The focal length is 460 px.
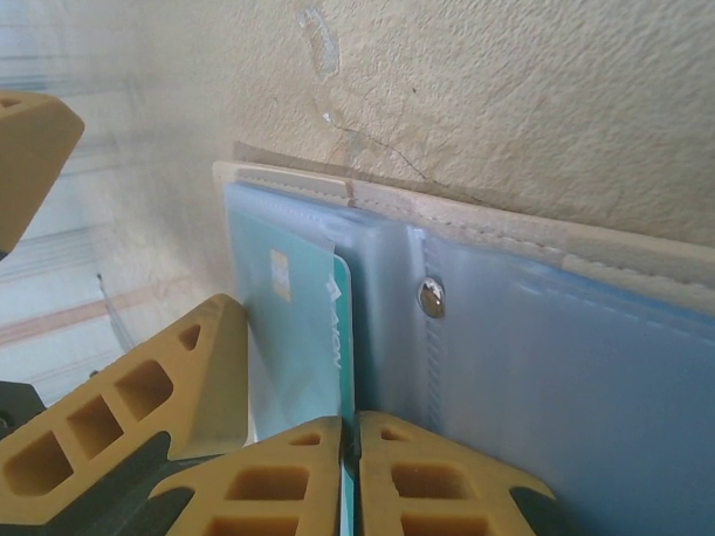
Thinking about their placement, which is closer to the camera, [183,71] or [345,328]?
[345,328]

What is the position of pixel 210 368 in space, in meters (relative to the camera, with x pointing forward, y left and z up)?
(0.105, 0.034, -0.023)

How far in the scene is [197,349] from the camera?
4.16 inches

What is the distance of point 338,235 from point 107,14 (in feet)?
0.64

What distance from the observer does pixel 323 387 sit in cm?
10.0

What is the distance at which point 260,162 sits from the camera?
119 millimetres

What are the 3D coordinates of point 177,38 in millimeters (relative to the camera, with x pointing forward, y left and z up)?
(142, 56, 72)

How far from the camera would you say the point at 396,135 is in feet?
0.25

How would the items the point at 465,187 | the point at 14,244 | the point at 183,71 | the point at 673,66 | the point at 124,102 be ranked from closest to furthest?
the point at 673,66, the point at 465,187, the point at 183,71, the point at 14,244, the point at 124,102

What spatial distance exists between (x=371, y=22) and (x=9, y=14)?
0.63 meters

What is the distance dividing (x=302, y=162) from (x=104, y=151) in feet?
0.88

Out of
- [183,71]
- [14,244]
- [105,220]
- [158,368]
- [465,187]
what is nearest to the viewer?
[465,187]

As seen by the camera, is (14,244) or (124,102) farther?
(124,102)

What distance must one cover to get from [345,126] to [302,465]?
59mm

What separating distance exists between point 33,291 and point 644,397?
28.44 inches

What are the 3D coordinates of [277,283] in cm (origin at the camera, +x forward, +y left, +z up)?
(10.7, 1.8, -0.4)

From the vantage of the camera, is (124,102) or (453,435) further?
(124,102)

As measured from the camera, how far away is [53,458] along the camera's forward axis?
9.5cm

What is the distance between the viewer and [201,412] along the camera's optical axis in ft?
0.33

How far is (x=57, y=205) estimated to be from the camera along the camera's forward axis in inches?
23.09

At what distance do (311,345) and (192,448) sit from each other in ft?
0.11

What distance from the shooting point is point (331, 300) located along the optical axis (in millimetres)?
88

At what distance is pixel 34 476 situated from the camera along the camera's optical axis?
0.300 feet
